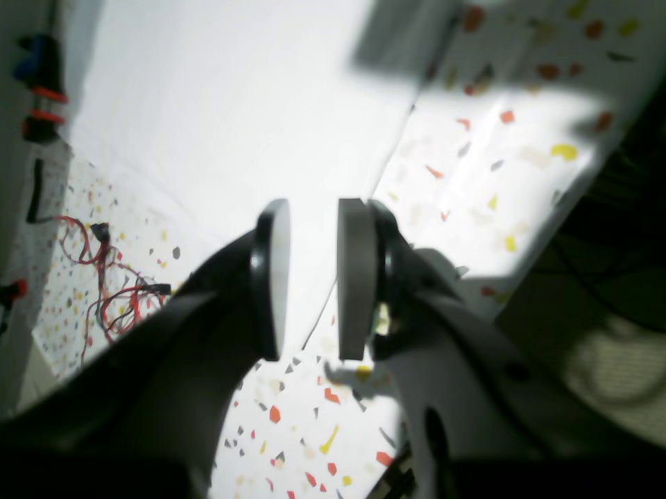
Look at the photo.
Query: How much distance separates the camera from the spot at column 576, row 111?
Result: 18.9 cm from the camera.
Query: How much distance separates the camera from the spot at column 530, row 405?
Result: 5.5 cm from the camera.
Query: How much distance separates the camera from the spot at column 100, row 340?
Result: 48.7 cm from the camera.
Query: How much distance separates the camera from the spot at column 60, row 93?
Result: 54.5 cm from the camera.
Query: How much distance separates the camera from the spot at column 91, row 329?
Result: 49.9 cm from the camera.
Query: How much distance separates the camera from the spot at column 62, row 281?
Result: 55.3 cm from the camera.
